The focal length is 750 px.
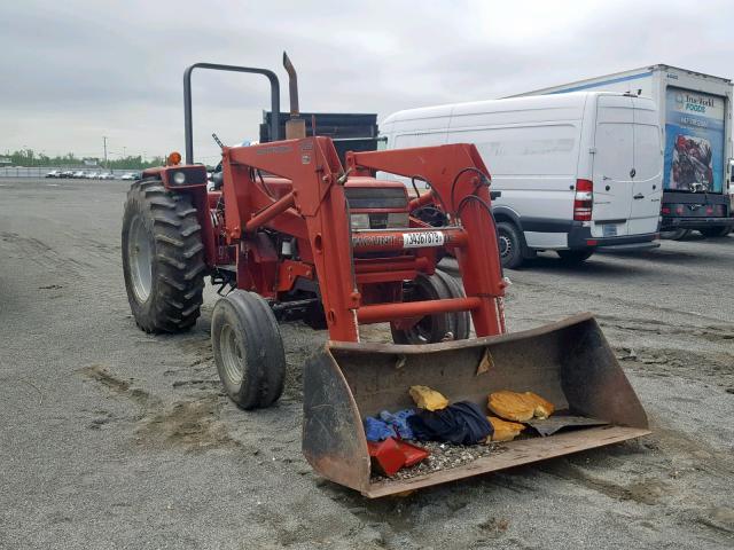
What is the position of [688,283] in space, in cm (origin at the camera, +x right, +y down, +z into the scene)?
(440, 12, 1023)

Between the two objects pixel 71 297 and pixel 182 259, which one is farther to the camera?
pixel 71 297

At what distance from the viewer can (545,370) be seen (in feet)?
15.1

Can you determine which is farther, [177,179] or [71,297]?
[71,297]

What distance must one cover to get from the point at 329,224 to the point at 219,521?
5.99ft

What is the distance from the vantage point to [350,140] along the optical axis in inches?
395

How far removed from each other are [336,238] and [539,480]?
176 cm

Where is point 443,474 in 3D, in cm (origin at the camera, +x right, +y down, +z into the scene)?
(36, 95, 356)

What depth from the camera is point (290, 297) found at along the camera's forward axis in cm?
586

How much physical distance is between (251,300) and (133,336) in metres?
2.63

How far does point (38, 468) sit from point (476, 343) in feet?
8.18

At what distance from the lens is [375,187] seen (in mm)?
5285

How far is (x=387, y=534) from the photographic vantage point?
10.9ft

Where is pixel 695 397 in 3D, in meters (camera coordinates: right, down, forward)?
(2.31, 0.86, 5.25)

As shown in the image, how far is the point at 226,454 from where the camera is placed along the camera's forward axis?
4.24m

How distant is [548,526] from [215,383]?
2.93 m

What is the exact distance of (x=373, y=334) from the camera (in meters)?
7.25

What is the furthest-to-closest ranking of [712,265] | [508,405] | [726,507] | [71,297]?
[712,265] > [71,297] > [508,405] > [726,507]

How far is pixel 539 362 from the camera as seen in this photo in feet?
15.1

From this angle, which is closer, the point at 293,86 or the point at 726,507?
the point at 726,507

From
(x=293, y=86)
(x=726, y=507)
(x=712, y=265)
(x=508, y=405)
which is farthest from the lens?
(x=712, y=265)

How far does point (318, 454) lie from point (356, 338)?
2.75 feet

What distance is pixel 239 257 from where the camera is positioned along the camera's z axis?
5887 millimetres
